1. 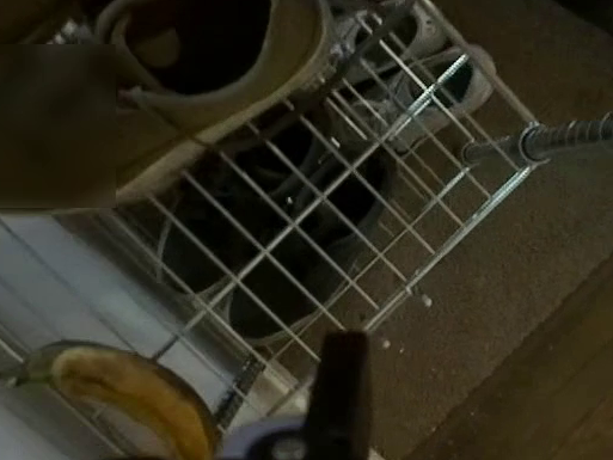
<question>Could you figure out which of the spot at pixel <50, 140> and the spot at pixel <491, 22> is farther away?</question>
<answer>The spot at pixel <491, 22> is further.</answer>
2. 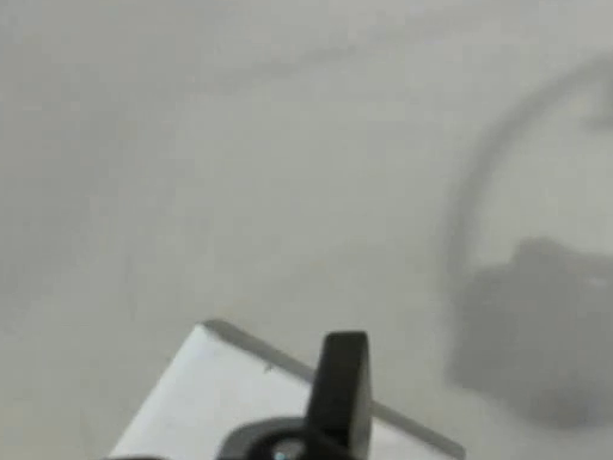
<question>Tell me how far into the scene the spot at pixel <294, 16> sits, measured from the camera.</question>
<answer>The depth is 0.30 meters.</answer>
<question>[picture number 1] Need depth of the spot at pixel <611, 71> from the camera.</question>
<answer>It's roughly 1.29 meters from the lens.</answer>
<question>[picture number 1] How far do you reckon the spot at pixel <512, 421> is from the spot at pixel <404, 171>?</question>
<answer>Close to 0.46 meters.</answer>
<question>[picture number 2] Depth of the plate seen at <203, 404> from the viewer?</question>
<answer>Looks like 0.23 meters.</answer>
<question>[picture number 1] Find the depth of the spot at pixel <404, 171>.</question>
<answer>The camera is 1.32 meters from the spot at pixel <404, 171>.</answer>
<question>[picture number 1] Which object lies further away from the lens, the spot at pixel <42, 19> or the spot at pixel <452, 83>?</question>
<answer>The spot at pixel <452, 83> is farther.</answer>
